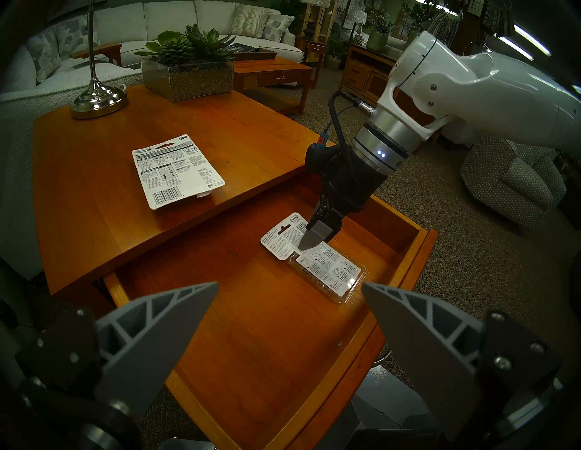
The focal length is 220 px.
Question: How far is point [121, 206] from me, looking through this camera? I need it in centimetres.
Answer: 27.0 cm

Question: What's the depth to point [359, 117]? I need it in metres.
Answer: 2.546 m

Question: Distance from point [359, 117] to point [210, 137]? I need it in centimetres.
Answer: 259.6 cm

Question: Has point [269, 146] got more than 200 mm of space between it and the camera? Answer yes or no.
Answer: yes

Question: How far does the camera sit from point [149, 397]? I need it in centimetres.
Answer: 6.3 cm

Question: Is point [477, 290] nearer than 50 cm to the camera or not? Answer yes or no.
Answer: no

